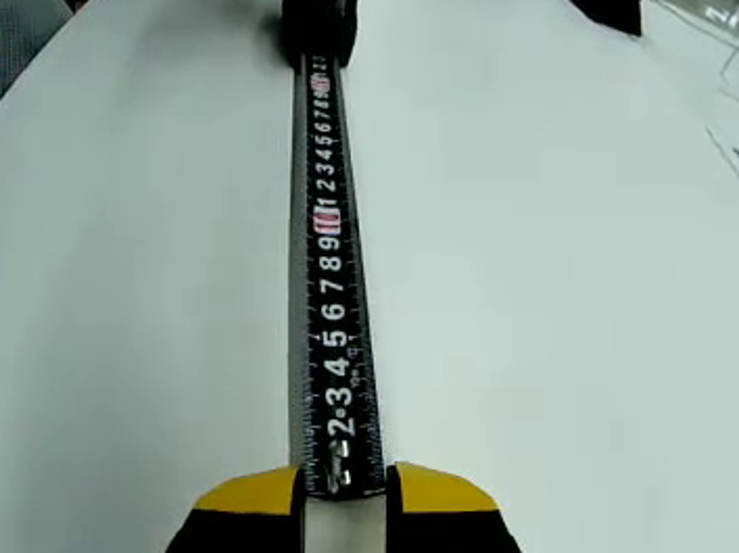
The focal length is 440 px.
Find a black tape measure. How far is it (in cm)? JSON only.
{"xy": [339, 405], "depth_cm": 13.3}
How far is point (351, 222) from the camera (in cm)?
17.9
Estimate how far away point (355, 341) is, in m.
0.15
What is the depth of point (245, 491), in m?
0.09
